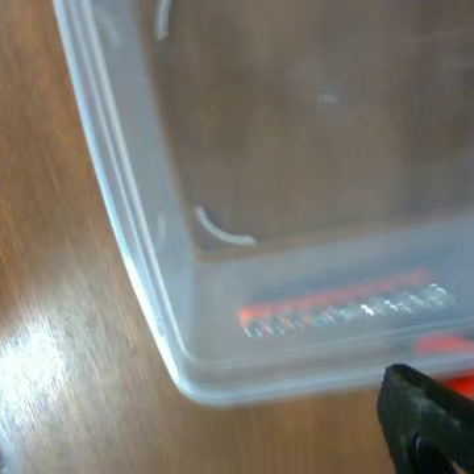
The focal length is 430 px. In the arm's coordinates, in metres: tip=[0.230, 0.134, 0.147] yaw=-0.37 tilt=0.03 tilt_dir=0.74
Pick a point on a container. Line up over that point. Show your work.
Container: at (344, 145)
Spot straight below the gripper: (175, 181)
Offset right in the picture ≈ 0.090 m
Offset up in the picture ≈ 0.022 m
Picture right, in the arm's axes = (cos(yaw), sin(yaw)) = (cos(-0.37), sin(-0.37)) = (0.932, -0.362)
Picture up, in the arm's axes = (-sin(yaw), cos(yaw)) = (0.362, 0.932)
Move = offset right × picture right + offset up × picture up = 0.090 × (0.932, -0.362) + 0.022 × (0.362, 0.932) = (0.092, -0.012) m
Goal = tip + move = (0.230, 0.134) + (0.092, -0.012) = (0.322, 0.122) m
Length of the move = √(0.092² + (-0.012)²) = 0.093 m
Already lined up (within 0.02 m)? 0.093 ≥ 0.02, so no
